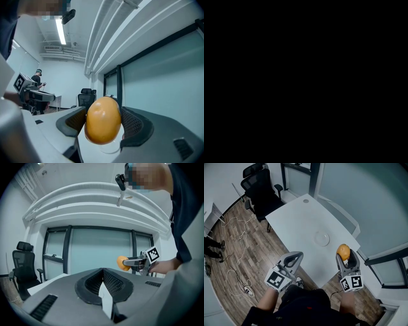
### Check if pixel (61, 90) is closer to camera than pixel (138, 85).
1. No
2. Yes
1.

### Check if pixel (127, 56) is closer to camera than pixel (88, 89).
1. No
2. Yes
2.

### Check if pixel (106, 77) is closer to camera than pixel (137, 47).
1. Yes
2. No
2.

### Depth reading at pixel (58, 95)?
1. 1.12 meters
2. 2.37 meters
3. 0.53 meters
2.

